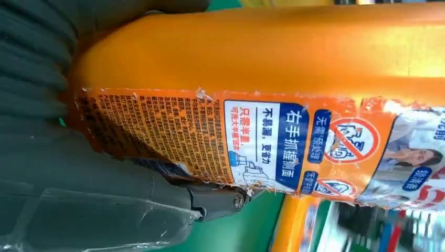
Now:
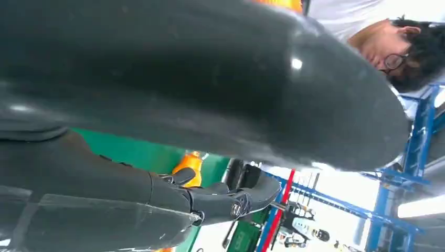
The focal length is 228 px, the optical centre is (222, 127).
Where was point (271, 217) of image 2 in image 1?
[386, 235]
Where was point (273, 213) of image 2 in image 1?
[385, 228]
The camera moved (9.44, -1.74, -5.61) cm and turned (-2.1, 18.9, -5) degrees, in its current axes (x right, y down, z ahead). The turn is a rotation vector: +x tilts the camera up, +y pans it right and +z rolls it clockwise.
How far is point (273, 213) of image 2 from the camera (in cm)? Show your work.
In image 1: (385, 228)
Lens distortion: small
Corrected for the turn = (385, 228) rotated by (2.1, -18.9, 5) degrees = (282, 213)
Shift in x = 282 - 273 = 9 px, too small to triangulate
Depth by eye: about 233.5 cm
